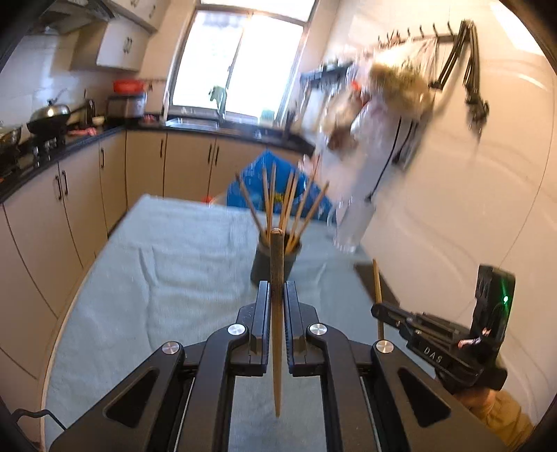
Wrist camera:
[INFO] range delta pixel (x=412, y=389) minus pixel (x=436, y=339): -3.7 inches
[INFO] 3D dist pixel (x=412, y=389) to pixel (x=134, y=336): 13.4 inches
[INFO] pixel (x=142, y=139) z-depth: 47.7 inches
